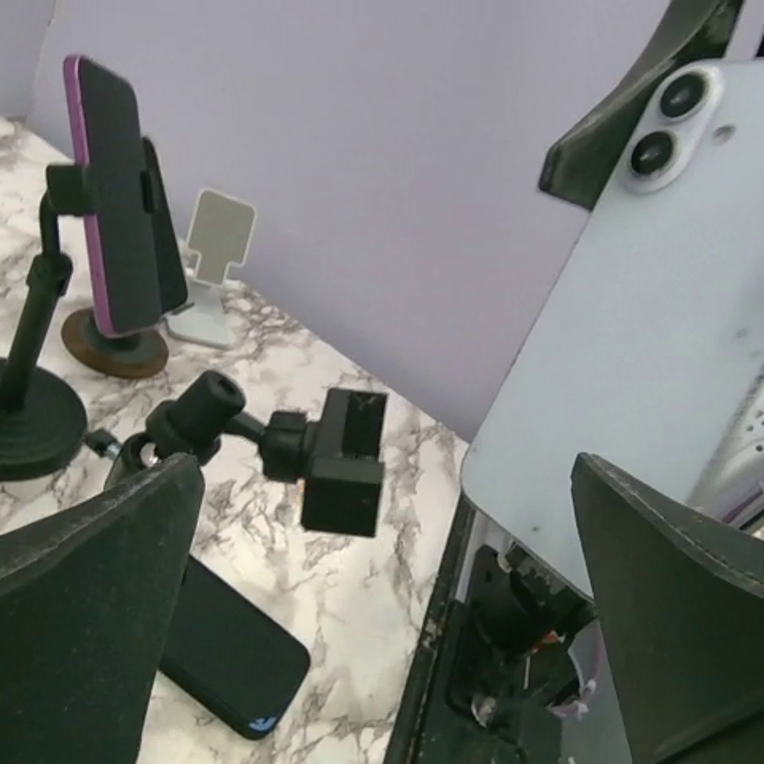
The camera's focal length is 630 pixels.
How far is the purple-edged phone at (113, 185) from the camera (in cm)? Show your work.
True size ≈ 14.5 cm
Endpoints: (98, 64), (132, 332)
Size in the image = √((132 − 98)² + (332 − 64)²) = 270 px
Distance from the camera = focal length × true size / size in the image = 630 × 14.5 / 270 = 33.8 cm
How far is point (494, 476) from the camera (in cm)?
18.8
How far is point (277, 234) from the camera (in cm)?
78.7
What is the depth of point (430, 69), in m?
0.67
